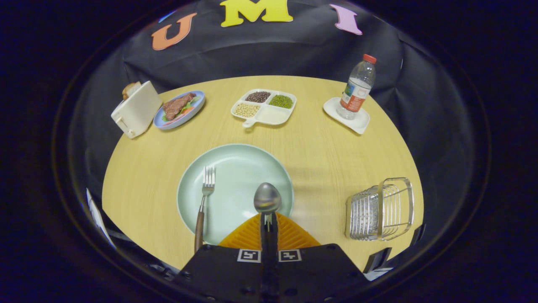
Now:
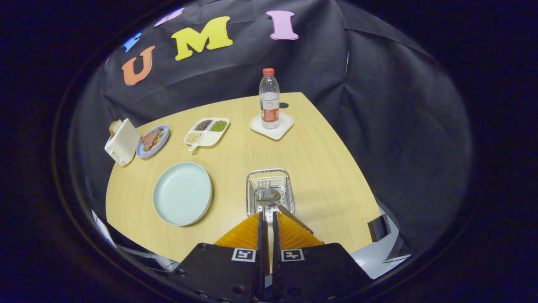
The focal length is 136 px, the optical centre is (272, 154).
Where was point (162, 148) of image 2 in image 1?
[194, 119]
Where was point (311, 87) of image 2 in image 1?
hidden
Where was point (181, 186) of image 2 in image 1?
[230, 181]
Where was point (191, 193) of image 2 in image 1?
[249, 195]
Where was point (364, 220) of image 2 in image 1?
[413, 228]
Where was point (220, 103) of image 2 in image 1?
[272, 78]
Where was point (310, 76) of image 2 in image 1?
hidden
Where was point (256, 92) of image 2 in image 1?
[310, 75]
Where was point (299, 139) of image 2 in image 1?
[376, 137]
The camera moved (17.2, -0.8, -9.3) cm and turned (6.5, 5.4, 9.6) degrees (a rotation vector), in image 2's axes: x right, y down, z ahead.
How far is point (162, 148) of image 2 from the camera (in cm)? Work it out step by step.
Match in image 1: (194, 119)
Lens distortion: too large to triangulate
Depth ~ 43.0 cm
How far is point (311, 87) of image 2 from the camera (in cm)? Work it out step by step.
Match in image 1: hidden, so can't triangulate
Depth ~ 76.1 cm
